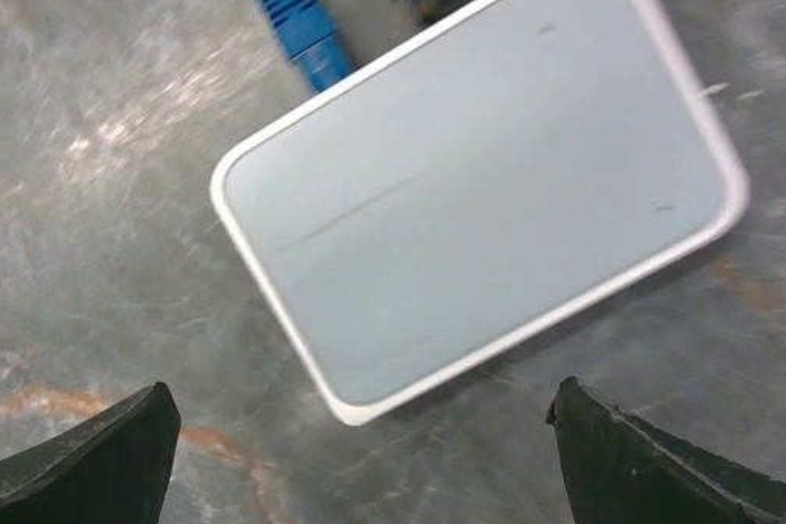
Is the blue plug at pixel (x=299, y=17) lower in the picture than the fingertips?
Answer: No.
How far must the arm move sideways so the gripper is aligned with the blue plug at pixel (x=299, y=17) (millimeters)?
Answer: My estimate is 15 millimeters left.
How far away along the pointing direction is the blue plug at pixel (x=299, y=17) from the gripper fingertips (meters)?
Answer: 0.071 meters.
